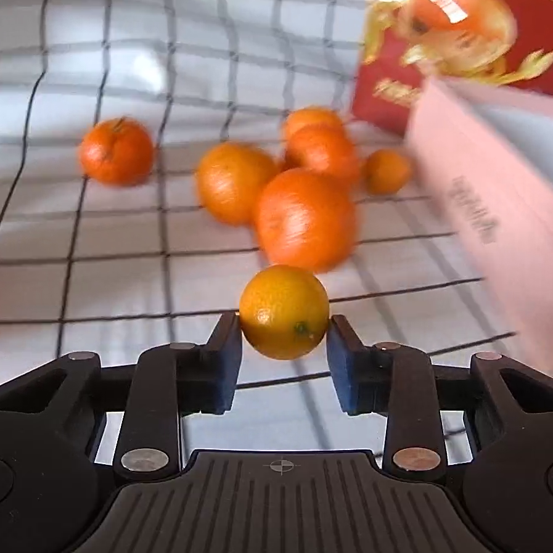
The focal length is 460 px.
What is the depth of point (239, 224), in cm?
23.7
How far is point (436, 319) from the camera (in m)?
0.204
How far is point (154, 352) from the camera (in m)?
0.096
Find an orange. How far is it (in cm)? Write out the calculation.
Pixel: (232, 173)
Opposite edges: (213, 216), (249, 145)
Size in pixels = sqrt((249 - 213)^2 + (216 - 145)^2) = 80 px
Actual size ≈ 4.0 cm
Depth = focal length * actual size / size in pixels = 460 * 4.0 / 80 = 23.0 cm
